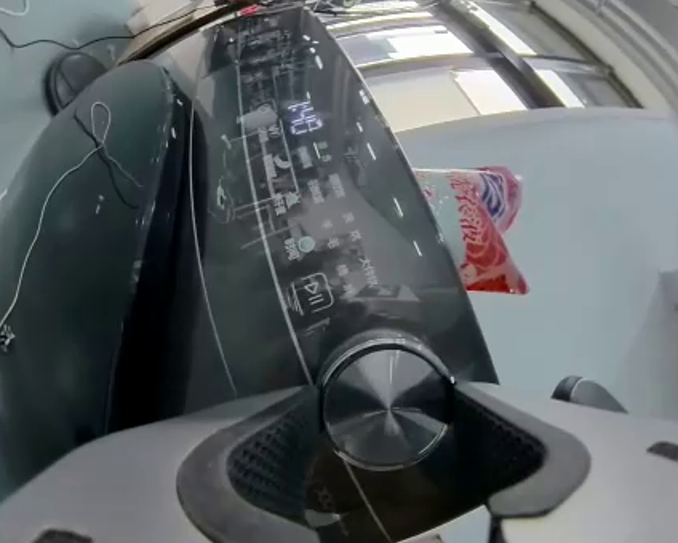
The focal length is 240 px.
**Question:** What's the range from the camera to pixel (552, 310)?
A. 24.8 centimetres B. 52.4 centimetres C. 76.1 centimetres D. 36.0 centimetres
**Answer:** C

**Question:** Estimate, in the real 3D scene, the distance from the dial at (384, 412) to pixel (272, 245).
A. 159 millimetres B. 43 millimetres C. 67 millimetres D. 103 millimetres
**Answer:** D

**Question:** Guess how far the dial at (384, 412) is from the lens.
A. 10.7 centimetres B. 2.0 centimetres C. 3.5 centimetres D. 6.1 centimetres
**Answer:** A

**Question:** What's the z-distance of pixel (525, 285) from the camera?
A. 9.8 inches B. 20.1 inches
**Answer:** A

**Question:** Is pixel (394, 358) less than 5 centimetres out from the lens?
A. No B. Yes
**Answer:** A

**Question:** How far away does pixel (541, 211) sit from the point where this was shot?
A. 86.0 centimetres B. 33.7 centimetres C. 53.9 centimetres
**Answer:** A

